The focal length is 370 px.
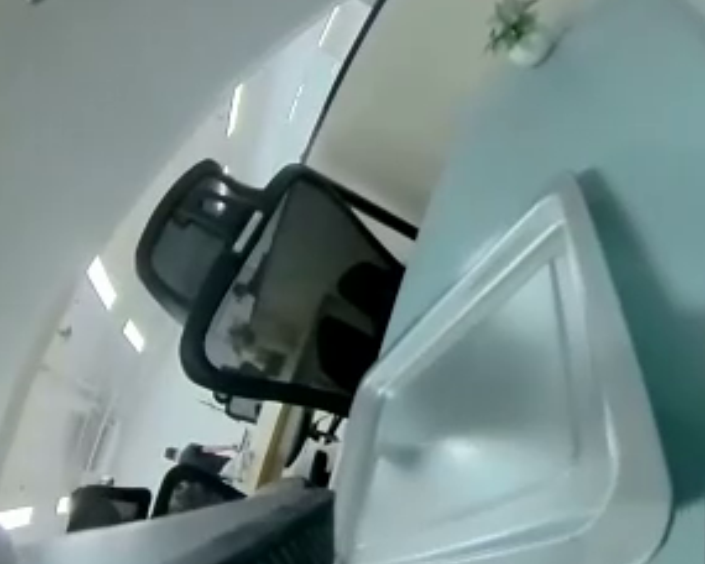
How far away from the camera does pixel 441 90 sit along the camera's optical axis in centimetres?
67.5

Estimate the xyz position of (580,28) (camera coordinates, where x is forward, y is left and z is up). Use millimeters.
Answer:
(339, -233, 309)

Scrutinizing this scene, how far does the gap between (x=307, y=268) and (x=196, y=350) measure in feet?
0.938

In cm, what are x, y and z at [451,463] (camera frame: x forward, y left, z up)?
(20.2, -5.2, -10.7)

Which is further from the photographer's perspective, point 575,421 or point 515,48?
point 515,48

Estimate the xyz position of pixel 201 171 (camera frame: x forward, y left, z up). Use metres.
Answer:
(0.755, 0.296, 0.207)

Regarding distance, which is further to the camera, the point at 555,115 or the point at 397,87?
the point at 397,87

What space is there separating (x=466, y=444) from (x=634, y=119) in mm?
221

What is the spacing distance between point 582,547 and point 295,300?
74.3 centimetres

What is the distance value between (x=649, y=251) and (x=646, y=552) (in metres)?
0.117

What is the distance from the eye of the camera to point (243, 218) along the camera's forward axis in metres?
0.724

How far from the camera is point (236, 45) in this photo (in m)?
3.076

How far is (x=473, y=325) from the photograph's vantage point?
0.829ft

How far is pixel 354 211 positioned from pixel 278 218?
0.245m

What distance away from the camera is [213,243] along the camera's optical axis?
2.401ft

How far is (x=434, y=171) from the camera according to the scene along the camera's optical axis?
85.1cm

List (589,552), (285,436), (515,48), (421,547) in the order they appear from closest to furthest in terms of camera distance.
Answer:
(589,552)
(421,547)
(515,48)
(285,436)

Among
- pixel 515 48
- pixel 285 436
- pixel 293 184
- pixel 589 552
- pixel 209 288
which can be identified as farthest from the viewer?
pixel 285 436

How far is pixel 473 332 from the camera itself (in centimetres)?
24.7

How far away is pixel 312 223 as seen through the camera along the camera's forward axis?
88.1cm

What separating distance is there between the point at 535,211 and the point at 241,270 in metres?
0.605

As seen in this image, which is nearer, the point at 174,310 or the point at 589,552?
the point at 589,552

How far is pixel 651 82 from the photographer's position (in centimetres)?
16.9
